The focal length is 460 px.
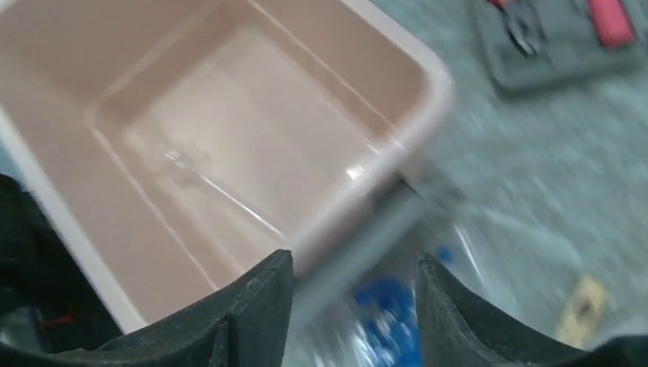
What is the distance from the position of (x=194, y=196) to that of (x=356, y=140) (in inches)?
5.97

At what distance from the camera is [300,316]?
0.782ft

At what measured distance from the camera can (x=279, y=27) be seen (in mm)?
409

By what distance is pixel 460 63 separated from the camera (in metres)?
0.398

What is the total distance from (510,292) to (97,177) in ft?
1.031

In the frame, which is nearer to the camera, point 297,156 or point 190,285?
point 190,285

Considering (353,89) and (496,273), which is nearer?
(496,273)

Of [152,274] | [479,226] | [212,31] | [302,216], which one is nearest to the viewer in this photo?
[152,274]

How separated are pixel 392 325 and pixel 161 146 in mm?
272

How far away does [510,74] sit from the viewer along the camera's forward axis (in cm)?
37.4

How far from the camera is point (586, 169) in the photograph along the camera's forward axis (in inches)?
13.37

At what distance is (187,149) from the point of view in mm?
436

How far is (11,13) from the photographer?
344 mm

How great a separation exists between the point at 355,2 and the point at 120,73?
0.255m

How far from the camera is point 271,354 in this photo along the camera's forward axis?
114 millimetres

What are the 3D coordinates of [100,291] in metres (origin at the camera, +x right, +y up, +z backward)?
(-0.114, -0.055, -0.243)

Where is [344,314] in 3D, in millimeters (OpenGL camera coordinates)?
(15, -94, -325)

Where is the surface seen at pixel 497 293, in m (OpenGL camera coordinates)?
(0.129, -0.082, -0.325)

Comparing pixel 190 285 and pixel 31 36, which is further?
pixel 31 36

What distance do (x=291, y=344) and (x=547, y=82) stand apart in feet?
0.955

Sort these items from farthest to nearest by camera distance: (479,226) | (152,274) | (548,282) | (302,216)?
(302,216), (479,226), (548,282), (152,274)

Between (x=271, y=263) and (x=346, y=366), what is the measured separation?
0.216 meters

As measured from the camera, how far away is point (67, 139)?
363 mm
